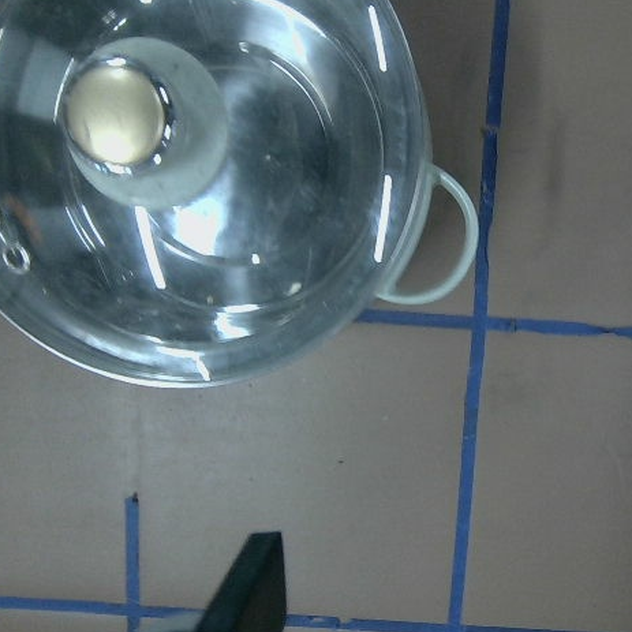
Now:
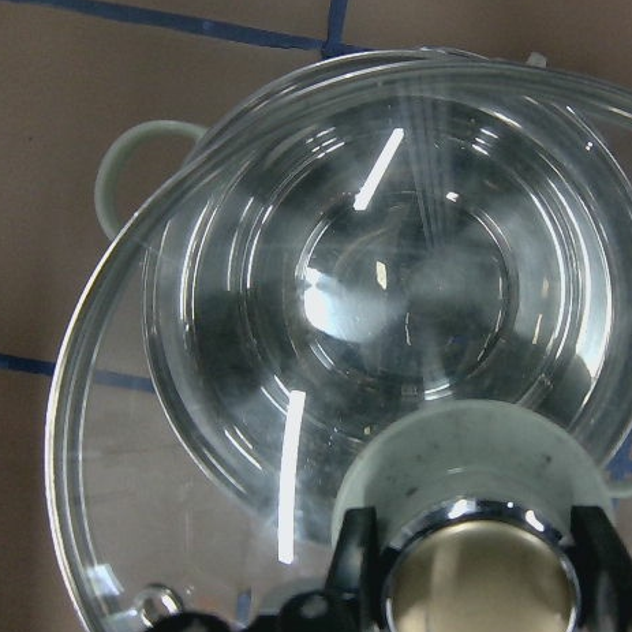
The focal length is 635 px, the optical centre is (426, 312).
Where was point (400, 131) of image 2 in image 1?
out of view
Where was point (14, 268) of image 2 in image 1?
out of view
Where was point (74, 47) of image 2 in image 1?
out of view
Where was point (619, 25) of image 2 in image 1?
out of view
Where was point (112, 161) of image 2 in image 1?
out of view
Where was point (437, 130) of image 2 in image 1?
out of view
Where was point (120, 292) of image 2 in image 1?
out of view
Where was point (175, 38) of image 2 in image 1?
out of view
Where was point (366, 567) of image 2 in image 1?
on the gripper
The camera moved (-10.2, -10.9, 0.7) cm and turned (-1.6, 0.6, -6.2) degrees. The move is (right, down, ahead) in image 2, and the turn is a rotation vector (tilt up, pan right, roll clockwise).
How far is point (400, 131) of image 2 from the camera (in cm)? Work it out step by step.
Same point in image 1: out of view, so can't triangulate
Depth by eye ≈ 22.4 cm
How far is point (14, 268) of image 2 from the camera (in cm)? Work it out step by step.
Same point in image 1: out of view, so can't triangulate
Depth by eye ≈ 42.1 cm
